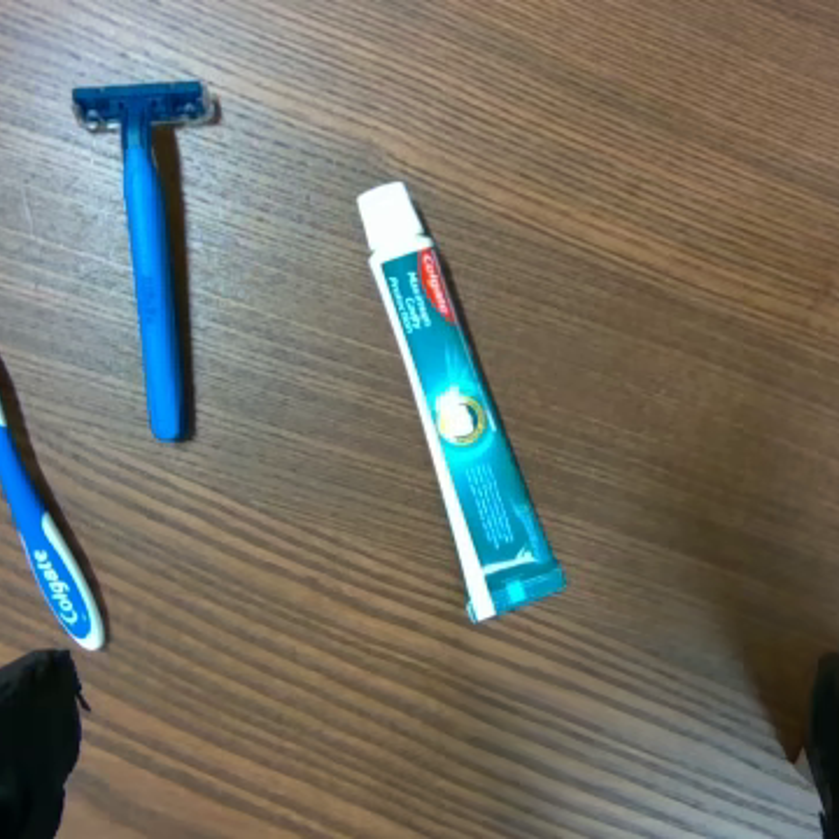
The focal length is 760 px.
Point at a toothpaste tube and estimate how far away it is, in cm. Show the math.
Position in the image: (509, 567)
Edges: (380, 188), (519, 606)
Size in the image = √((519 − 380)² + (606 − 188)²) = 441 px
Real size ≈ 14.3 cm
Distance from the camera = focal length × real size / size in the image = 760 × 14.3 / 441 = 24.6 cm
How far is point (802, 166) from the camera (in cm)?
25.5
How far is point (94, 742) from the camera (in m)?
0.258
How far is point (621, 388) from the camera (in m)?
0.258
